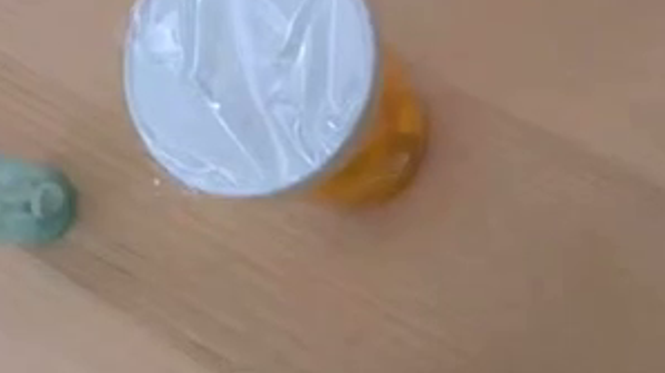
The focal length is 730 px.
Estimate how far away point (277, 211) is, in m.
0.189
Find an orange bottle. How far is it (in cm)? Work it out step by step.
Position in the image: (262, 65)
Opposite edges: (145, 146), (376, 26)
Size in the image = √((376 − 145)² + (146 − 26)²) = 260 px
Physical size ≈ 4.4 cm
Distance = focal length × physical size / size in the image = 730 × 4.4 / 260 = 12.4 cm
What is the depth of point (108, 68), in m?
0.201
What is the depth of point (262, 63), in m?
0.117
